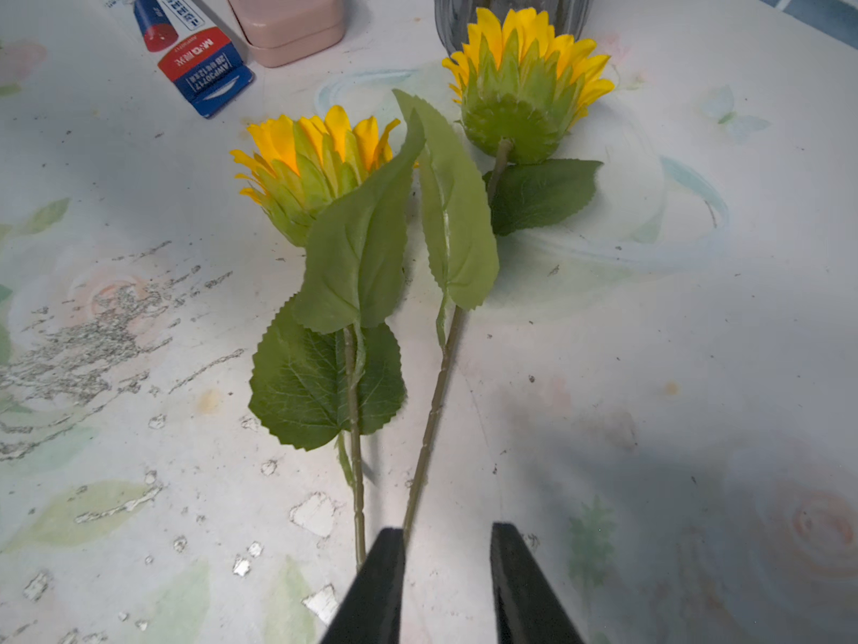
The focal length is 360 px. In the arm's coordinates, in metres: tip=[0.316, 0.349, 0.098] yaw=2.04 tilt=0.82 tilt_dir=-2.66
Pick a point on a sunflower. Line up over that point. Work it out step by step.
Sunflower: pixel (527, 74)
Going straight down, the gripper lands at: (442, 514)
Error right in the image ≈ 0.042 m
Error up in the image ≈ 0.191 m
Image right, in the arm's axes = (cos(yaw), sin(yaw)) = (cos(2.04), sin(2.04)) = (-0.452, 0.892)
Image up, in the arm's axes = (-sin(yaw), cos(yaw)) = (-0.892, -0.452)
Move = error right * image right + error up * image up = 0.042 * (-0.452, 0.892) + 0.191 * (-0.892, -0.452) = (-0.189, -0.049) m
Goal = tip + move = (0.316, 0.349) + (-0.189, -0.049) = (0.127, 0.300) m
Length of the move = sqrt((-0.189)^2 + (-0.049)^2) = 0.195 m
Already lined up (within 0.02 m)? 0.195 >= 0.02, so no
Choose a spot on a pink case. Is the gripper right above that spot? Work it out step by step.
Pink case: pixel (288, 28)
Going straight down, the gripper lands at: (442, 514)
Error right in the image ≈ -0.102 m
Error up in the image ≈ 0.270 m
Image right, in the arm's axes = (cos(yaw), sin(yaw)) = (cos(2.04), sin(2.04)) = (-0.452, 0.892)
Image up, in the arm's axes = (-sin(yaw), cos(yaw)) = (-0.892, -0.452)
Move = error right * image right + error up * image up = -0.102 * (-0.452, 0.892) + 0.270 * (-0.892, -0.452) = (-0.195, -0.213) m
Goal = tip + move = (0.316, 0.349) + (-0.195, -0.213) = (0.121, 0.136) m
Length of the move = sqrt((-0.195)^2 + (-0.213)^2) = 0.289 m
Lined up (within 0.02 m)? 0.289 >= 0.02, so no
